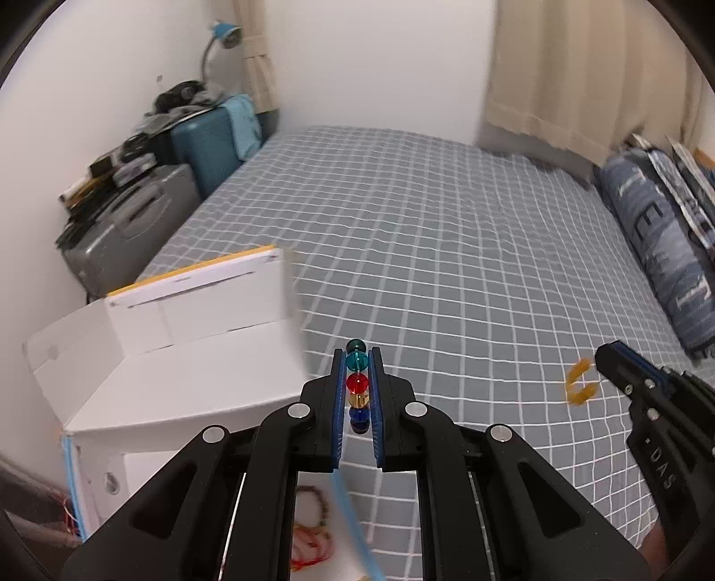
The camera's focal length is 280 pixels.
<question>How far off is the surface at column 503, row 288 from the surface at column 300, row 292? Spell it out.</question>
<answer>Forty centimetres</answer>
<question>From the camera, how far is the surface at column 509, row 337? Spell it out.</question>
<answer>Forty-two centimetres</answer>
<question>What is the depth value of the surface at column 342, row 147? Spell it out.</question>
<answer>Eighty-eight centimetres</answer>
